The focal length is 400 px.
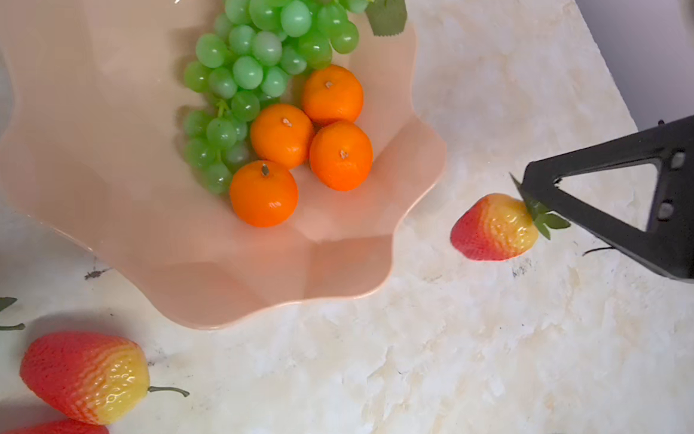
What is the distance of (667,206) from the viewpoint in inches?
7.01

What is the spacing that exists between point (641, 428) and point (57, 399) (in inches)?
17.92

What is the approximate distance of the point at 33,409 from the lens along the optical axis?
0.662 ft

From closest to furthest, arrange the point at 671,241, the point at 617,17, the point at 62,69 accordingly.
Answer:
the point at 671,241
the point at 62,69
the point at 617,17

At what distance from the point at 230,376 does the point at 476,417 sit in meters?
0.187

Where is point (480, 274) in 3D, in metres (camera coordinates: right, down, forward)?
(0.113, 0.046, 0.338)

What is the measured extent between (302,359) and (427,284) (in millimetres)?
114

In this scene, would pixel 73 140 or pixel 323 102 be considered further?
pixel 323 102

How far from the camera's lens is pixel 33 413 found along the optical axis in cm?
20.1

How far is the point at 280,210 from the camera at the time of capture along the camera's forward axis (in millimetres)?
250

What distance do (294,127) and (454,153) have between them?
16.3 cm

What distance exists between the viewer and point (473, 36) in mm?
416

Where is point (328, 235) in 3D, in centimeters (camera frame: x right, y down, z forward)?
(-1.2, 1.1, 26.0)

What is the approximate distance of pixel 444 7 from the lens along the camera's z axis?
41.1 centimetres

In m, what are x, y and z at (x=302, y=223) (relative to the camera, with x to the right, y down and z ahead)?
(-0.030, 0.004, 0.267)

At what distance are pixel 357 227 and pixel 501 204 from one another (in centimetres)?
8.9

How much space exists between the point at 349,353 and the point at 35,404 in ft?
0.587

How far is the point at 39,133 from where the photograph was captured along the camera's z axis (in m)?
0.194

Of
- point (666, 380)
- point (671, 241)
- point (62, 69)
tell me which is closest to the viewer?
point (671, 241)

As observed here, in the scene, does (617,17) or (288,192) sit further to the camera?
(617,17)

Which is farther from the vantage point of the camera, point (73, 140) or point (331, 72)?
point (331, 72)

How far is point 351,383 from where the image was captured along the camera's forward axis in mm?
270

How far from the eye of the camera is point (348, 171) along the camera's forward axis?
263mm
